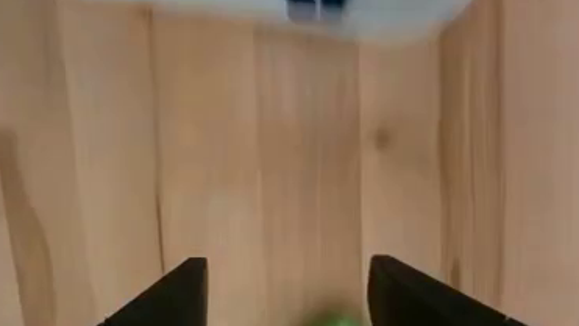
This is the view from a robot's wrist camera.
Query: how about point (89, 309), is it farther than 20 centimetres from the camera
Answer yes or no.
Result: Yes.
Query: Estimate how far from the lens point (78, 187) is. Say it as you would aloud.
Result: Twenty-four centimetres.
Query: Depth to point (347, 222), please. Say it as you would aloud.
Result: Twenty-three centimetres.
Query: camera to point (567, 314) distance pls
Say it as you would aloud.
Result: Twenty-two centimetres.
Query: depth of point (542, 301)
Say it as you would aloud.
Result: Twenty-two centimetres.
